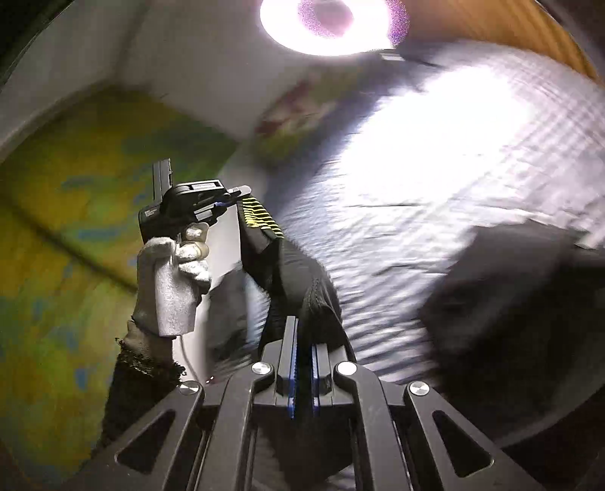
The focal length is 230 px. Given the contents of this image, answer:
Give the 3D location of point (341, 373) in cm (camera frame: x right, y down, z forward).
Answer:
(1.4, 4.2, 7.9)

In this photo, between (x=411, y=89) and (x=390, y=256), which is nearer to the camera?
(x=390, y=256)

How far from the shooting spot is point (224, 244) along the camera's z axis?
3.984ft

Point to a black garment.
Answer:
(295, 272)

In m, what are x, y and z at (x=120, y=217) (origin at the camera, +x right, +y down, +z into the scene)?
(-0.860, -0.202, 0.847)

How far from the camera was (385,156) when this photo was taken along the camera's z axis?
1.512ft

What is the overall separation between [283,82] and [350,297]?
1.679m

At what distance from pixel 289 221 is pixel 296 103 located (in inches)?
33.30

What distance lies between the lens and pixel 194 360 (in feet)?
2.781

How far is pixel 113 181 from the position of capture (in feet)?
2.881

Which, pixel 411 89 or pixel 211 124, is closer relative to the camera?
pixel 411 89

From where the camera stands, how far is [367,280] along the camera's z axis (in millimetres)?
365

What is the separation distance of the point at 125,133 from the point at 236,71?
902 millimetres

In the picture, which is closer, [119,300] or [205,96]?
[119,300]

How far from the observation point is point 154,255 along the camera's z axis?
8.90 inches

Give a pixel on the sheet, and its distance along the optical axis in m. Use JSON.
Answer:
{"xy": [415, 189], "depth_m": 0.344}

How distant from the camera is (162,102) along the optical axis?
1.349 m

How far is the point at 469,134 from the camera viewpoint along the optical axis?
26.5 centimetres

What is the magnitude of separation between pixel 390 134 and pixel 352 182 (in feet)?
0.510
